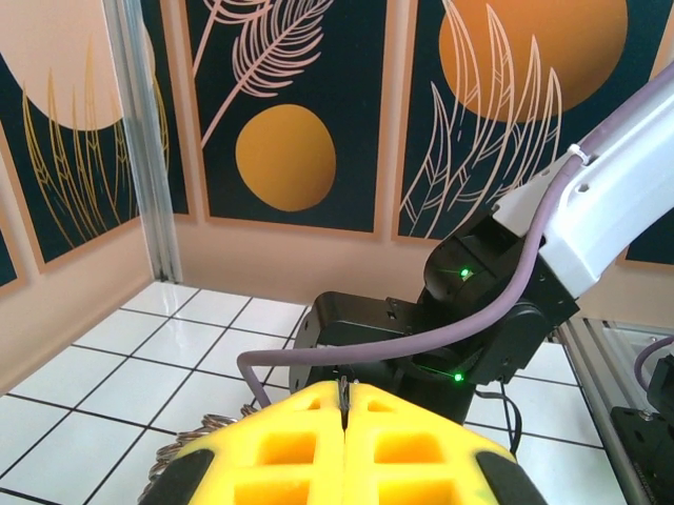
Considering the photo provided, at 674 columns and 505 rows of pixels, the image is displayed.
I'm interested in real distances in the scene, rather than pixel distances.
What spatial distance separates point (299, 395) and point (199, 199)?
740 millimetres

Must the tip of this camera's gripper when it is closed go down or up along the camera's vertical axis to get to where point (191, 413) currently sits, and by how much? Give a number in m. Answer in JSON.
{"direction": "down", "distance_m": 0.153}

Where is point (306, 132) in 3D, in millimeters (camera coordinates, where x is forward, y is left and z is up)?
(673, 45, 199)

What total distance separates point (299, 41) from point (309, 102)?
8.7 cm

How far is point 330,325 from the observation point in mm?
241

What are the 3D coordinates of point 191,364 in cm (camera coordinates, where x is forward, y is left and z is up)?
(56.5, 19.6, -14.9)

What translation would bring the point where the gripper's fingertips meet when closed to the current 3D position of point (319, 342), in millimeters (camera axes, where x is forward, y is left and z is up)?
(152, 10, -17)

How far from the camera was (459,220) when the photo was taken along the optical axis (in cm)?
67.6

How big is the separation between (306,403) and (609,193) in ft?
0.72

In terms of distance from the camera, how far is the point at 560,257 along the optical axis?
0.23 meters

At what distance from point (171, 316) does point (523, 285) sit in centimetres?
58.1

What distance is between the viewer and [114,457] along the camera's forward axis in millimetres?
432

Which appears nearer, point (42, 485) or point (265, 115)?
point (42, 485)

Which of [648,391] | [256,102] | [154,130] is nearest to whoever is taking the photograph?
[648,391]

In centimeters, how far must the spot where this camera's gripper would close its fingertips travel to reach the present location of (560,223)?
19.1

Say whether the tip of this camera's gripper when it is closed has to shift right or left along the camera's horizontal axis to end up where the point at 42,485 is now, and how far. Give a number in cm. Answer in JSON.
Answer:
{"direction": "left", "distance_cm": 28.6}

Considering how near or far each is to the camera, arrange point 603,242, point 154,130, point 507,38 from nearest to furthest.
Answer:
1. point 603,242
2. point 507,38
3. point 154,130

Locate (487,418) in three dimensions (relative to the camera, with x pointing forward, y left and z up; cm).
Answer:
(49.0, -18.0, -19.4)

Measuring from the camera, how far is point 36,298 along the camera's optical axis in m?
0.57

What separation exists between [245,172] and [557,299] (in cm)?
58.9

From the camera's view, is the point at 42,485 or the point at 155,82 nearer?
the point at 42,485

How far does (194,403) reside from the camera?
1.647ft

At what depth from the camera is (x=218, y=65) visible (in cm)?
66.0

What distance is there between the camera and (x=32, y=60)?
1.730ft

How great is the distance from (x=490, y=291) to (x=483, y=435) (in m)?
0.31

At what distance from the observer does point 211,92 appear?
68.0 cm
